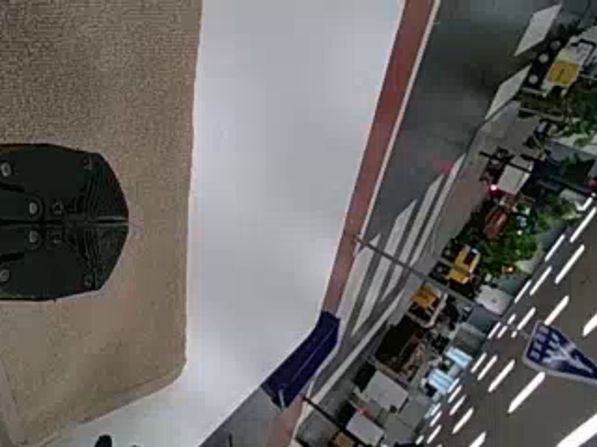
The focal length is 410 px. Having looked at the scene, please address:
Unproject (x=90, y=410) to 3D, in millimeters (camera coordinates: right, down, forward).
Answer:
(-188, 169, 347)

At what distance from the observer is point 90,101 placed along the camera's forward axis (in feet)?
0.736

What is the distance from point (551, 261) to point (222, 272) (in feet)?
34.297

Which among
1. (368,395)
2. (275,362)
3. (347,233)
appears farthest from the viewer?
(368,395)

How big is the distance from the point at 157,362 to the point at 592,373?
133.01 inches

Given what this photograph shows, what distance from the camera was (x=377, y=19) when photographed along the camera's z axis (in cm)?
46.7

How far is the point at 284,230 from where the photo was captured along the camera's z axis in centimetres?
53.3

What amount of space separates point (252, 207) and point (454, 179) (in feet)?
21.296

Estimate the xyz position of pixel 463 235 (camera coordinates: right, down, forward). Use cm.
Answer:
(370.2, 27.3, 947.6)

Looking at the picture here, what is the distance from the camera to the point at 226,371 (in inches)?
24.01

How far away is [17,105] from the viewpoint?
0.197 metres

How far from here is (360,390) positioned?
25.830 feet

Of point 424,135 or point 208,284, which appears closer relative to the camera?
point 208,284

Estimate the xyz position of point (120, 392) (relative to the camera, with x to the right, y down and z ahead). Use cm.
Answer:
(-16.8, 15.9, 36.6)

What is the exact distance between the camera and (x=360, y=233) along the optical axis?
3829 millimetres

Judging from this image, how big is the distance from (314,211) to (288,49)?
10.42 inches

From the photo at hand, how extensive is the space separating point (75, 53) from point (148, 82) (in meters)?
0.047

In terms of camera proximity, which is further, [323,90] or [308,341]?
[308,341]

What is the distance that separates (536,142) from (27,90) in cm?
998.7

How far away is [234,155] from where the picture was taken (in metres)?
0.370

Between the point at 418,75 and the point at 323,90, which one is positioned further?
the point at 418,75

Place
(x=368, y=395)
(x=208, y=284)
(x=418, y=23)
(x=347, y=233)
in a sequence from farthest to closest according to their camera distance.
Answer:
(x=368, y=395), (x=347, y=233), (x=418, y=23), (x=208, y=284)

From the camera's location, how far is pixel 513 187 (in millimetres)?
7960
